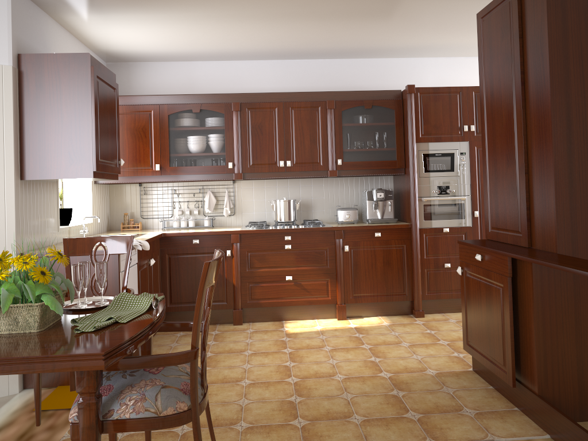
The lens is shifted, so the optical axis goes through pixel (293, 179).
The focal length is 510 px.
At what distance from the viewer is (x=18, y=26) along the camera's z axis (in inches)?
124

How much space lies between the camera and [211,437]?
1.72 m

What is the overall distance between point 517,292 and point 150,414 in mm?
1891

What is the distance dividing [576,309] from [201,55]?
371 cm

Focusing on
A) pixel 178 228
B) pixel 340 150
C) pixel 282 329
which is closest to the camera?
pixel 282 329

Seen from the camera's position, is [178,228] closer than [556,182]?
No

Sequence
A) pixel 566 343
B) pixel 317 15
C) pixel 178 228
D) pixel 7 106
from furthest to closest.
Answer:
pixel 178 228
pixel 317 15
pixel 7 106
pixel 566 343

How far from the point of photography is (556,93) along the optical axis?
2.43m

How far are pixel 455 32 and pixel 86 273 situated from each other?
3659mm

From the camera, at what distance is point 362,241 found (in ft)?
14.7

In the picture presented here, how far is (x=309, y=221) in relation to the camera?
15.0 ft

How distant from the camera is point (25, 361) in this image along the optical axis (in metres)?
1.23

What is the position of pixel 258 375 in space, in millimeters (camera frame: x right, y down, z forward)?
(-219, 1211, 3147)

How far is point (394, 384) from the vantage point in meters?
2.93

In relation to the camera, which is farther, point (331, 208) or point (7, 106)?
point (331, 208)

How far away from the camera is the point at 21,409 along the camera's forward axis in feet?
9.10

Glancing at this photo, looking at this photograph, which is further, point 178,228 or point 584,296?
point 178,228

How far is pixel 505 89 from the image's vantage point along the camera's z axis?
283cm

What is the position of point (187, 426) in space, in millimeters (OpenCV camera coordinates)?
(-520, 1206, 2478)

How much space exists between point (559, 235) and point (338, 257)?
7.35 ft

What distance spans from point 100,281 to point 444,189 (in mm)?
3424

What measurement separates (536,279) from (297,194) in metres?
2.87

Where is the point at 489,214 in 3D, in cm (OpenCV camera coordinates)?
(119, 21, 308)
